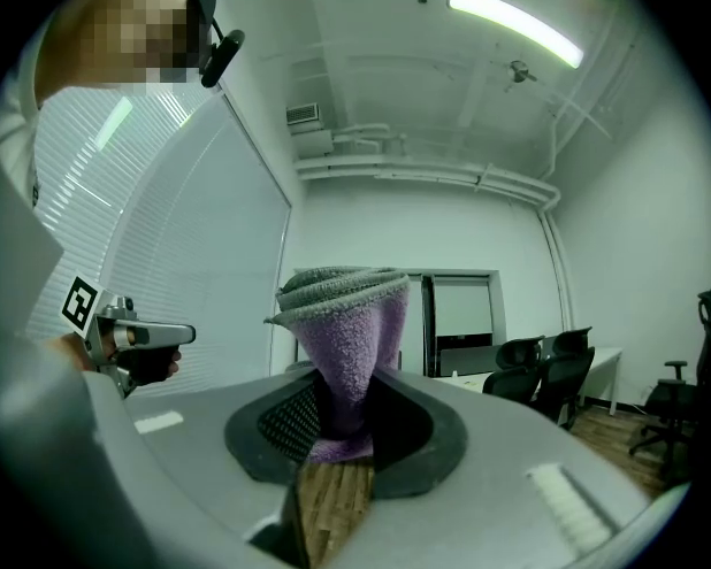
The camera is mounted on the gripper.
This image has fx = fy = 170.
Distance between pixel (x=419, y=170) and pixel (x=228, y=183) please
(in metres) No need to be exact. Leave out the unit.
1.82
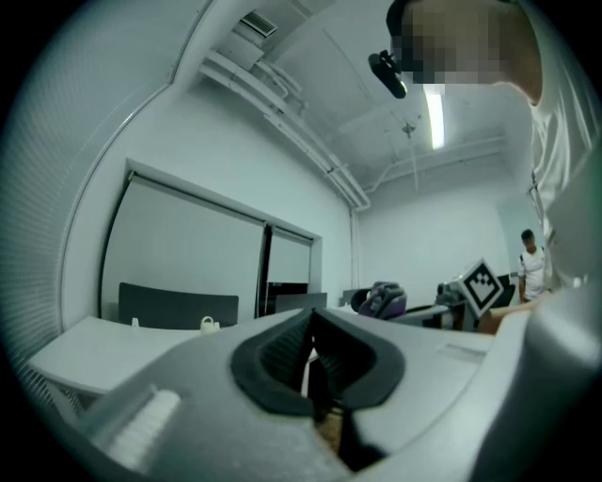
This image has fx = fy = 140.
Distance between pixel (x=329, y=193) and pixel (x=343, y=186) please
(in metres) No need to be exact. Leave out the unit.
0.29
